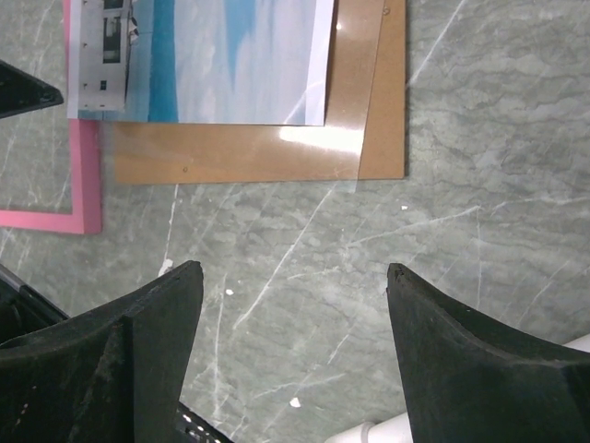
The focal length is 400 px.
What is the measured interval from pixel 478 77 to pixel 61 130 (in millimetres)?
450

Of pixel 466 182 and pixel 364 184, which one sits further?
pixel 364 184

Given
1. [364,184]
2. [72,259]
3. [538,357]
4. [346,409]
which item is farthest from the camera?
[72,259]

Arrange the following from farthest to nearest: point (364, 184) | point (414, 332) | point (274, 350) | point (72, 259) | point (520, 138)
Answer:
point (72, 259) > point (274, 350) > point (364, 184) > point (520, 138) > point (414, 332)

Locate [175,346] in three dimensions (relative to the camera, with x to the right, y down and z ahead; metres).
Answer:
(-0.035, 0.037, 0.119)

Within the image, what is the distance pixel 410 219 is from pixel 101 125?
0.338 meters

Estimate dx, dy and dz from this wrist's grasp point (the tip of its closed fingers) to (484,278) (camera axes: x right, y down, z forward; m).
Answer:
(0.117, 0.017, 0.092)

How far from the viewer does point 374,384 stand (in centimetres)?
28.5

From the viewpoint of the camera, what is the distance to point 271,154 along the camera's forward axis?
12.33 inches

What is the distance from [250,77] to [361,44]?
0.094 metres

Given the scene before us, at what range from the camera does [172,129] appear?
0.367m

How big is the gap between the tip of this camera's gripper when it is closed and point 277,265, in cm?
17.5

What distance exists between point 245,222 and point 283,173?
56 millimetres

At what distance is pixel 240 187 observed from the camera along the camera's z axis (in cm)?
33.7

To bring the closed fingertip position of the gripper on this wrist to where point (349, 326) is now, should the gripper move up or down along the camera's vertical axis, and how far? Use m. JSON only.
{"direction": "down", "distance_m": 0.059}

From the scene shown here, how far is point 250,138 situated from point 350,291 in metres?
0.143

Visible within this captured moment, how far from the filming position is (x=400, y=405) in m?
0.276

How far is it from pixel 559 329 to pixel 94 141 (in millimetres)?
446

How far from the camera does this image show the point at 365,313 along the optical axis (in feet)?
0.936

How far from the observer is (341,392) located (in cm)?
30.1

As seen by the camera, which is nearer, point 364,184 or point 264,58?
point 364,184

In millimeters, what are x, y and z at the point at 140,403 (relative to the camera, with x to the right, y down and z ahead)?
(-37, 43, 96)

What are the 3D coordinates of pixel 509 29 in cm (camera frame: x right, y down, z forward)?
(12.4, -11.1, 22.4)

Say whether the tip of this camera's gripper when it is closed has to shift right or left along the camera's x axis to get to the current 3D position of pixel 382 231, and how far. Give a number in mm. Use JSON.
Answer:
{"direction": "right", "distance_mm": 61}

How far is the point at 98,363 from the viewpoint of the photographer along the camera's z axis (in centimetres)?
7.8

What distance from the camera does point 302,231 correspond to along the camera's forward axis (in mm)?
308

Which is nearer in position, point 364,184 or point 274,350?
point 364,184
